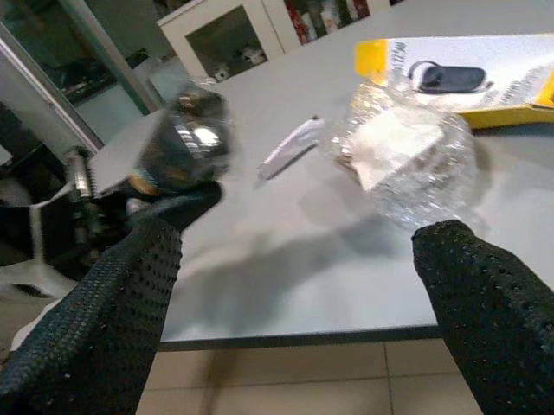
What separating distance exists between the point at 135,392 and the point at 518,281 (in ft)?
0.252

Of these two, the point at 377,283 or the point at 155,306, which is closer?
the point at 155,306

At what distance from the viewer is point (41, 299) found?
19.3 cm

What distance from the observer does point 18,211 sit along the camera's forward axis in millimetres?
178

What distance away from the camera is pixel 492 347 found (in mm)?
67

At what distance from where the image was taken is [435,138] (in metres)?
0.236

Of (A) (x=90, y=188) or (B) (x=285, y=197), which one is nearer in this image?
(A) (x=90, y=188)

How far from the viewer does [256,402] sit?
0.921 meters

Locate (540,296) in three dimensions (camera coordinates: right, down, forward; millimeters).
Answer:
(47, 16, 62)

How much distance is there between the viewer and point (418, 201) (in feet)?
0.785

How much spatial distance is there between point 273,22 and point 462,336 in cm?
117.2

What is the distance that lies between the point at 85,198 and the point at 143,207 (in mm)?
31

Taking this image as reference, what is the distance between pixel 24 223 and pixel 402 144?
229 mm

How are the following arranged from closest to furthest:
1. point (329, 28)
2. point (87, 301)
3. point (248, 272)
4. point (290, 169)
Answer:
point (87, 301) → point (248, 272) → point (290, 169) → point (329, 28)

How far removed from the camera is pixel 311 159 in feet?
1.315

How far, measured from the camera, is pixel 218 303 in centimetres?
29.3

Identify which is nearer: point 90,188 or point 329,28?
point 90,188

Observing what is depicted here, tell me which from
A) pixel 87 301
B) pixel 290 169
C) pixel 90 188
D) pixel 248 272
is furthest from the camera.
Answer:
pixel 290 169

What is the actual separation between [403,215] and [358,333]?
8.8 centimetres

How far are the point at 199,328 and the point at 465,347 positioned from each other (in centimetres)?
23.9

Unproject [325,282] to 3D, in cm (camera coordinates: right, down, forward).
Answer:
(3.6, 5.8, 25.8)

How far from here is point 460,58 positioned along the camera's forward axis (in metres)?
0.312

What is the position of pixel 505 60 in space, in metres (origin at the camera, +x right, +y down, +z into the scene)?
(0.191, -0.119, 0.291)
